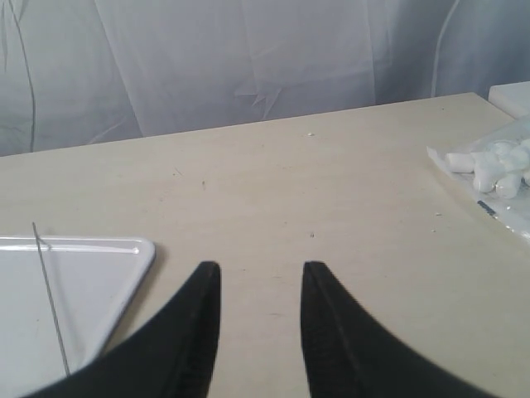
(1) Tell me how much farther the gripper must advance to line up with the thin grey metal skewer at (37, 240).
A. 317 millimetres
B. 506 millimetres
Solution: A
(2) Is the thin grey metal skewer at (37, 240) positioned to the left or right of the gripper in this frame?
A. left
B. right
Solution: A
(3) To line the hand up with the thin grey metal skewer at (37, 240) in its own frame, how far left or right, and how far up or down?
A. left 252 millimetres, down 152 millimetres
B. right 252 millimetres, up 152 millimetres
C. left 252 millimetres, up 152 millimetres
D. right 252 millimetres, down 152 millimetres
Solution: A
